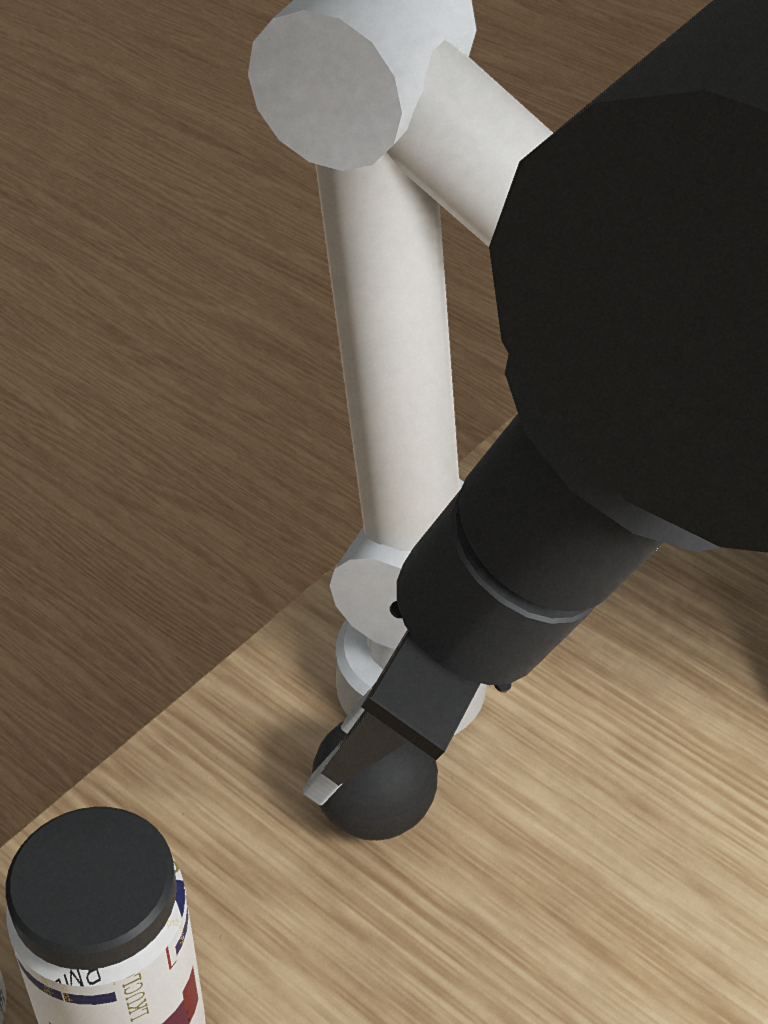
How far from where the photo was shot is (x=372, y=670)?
0.708m

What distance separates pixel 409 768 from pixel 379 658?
7.0cm

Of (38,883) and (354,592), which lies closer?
(38,883)

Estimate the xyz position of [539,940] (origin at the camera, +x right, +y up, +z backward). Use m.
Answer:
(0.067, -0.186, -0.650)

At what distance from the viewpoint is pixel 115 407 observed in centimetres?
188.0

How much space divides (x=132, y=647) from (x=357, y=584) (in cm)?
99.5

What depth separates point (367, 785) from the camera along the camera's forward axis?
646 mm

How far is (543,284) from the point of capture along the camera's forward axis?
11.51 inches

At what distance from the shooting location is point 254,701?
29.06 inches

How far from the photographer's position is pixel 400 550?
2.112 ft

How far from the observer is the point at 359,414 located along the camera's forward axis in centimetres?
60.2

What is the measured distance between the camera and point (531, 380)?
1.017 ft

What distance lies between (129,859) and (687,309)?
13.26 inches

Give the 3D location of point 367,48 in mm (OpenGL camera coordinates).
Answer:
(-5, 146, -473)

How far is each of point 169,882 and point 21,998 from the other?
14.7cm

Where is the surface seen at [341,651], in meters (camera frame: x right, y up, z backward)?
(-0.020, -0.067, -0.718)

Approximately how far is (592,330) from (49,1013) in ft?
1.220

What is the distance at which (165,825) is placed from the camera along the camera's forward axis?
0.688 m

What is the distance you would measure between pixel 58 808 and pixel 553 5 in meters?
2.239

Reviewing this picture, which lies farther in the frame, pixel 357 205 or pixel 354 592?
pixel 354 592
